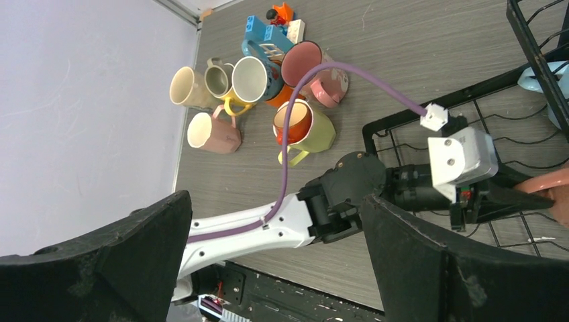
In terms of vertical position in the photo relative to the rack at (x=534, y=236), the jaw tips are further up.
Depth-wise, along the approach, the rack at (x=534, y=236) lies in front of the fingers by 7.9 cm.
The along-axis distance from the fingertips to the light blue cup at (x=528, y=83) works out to 23.0 cm.
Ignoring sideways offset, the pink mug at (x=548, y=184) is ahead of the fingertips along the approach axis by 8.9 cm.
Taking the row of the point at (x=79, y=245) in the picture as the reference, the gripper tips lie above it.
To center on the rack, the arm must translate right.
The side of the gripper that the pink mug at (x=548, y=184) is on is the right.
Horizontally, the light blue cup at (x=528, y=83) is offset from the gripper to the right.
